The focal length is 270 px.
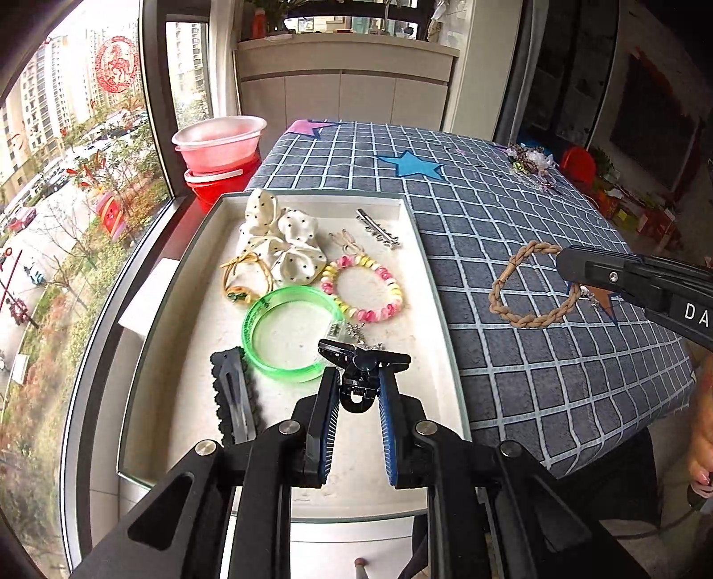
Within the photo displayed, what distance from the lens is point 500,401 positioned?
0.599ft

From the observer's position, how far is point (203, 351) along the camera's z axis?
0.18 m

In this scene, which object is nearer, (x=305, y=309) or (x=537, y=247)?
(x=537, y=247)

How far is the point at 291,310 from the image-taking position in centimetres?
21.4

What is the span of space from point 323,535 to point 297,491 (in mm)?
33

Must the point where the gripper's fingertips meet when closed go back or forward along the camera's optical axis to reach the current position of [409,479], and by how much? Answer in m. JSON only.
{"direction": "back", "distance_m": 0.064}

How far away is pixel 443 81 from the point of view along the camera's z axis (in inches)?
41.77

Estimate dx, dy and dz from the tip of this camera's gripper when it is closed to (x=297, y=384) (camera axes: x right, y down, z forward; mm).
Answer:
(-42, 19, 47)

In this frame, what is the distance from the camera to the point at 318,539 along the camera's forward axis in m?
0.12

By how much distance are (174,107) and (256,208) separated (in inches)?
44.63

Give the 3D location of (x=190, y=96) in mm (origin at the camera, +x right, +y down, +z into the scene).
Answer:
(-837, -1025, 863)

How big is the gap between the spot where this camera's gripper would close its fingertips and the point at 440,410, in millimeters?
79

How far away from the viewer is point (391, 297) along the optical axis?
0.23 metres

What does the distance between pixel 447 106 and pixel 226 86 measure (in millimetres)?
1185

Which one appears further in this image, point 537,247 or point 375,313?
point 375,313

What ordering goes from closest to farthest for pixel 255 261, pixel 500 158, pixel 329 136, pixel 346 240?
pixel 255 261 < pixel 346 240 < pixel 329 136 < pixel 500 158

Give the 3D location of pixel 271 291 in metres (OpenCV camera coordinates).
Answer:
(-0.070, -0.010, 0.210)

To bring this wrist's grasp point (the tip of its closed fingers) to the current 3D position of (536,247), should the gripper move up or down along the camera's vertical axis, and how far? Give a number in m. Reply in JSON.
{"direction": "up", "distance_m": 0.068}

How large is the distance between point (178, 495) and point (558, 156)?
7.052ft

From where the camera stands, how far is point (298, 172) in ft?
1.24

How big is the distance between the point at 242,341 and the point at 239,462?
0.12m

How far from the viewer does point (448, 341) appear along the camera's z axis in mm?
174

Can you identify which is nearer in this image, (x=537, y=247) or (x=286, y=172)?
(x=537, y=247)

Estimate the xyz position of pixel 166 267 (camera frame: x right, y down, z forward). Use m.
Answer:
(-0.632, -0.123, 0.732)

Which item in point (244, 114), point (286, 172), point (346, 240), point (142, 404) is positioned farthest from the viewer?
point (244, 114)

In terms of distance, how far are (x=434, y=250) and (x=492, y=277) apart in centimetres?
6.9

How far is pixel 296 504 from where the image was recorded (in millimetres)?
129
